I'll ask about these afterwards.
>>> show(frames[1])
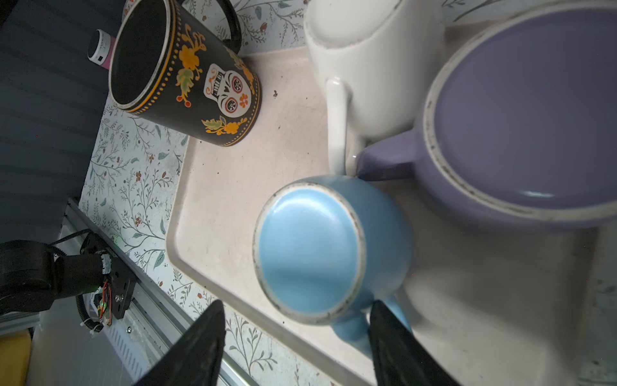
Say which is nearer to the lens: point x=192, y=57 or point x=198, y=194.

point x=192, y=57

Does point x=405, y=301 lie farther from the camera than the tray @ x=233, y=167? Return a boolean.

false

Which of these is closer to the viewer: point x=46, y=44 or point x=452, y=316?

point x=452, y=316

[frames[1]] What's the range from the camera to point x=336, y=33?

about 10.2 cm

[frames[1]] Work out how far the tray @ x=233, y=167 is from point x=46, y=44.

about 57.5 cm

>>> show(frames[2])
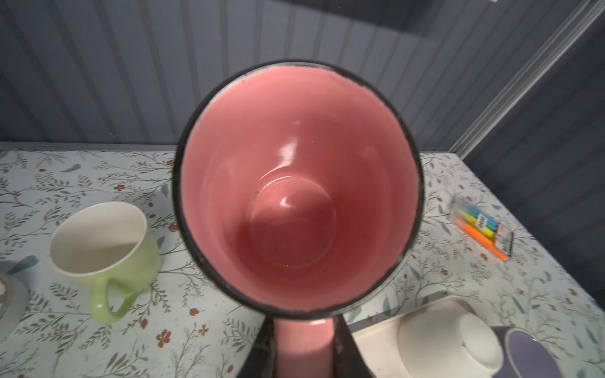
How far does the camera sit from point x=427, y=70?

about 50.5 cm

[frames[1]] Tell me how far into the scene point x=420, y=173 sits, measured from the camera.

about 10.7 cm

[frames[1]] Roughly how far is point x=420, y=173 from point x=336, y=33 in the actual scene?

about 7.5 cm

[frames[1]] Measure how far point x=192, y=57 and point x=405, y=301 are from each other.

about 24.9 cm

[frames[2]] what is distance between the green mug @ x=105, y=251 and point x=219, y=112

about 31.7 cm

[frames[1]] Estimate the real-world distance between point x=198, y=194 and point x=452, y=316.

about 29.3 cm

